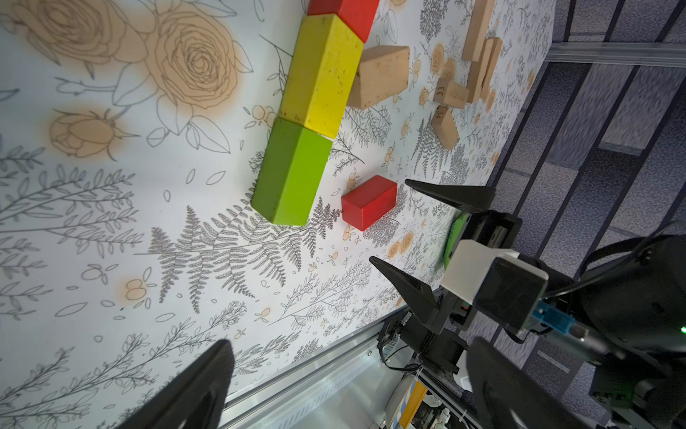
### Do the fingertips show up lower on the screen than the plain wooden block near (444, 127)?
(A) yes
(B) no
(A) yes

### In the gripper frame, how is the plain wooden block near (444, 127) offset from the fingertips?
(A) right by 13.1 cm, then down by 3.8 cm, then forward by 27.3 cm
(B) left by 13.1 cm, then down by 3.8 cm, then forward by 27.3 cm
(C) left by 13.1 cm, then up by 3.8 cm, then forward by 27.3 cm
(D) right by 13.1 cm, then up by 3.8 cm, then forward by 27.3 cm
(D) right by 13.1 cm, then up by 3.8 cm, then forward by 27.3 cm

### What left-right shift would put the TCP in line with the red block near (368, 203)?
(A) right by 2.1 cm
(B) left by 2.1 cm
(A) right by 2.1 cm

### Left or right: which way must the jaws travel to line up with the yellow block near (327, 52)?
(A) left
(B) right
(A) left

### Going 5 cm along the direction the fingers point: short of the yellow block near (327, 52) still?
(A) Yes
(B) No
(A) Yes

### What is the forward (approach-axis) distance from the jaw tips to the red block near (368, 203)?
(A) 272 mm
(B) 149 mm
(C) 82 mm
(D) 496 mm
(B) 149 mm

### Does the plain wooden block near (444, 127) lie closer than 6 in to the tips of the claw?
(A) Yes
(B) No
(B) No

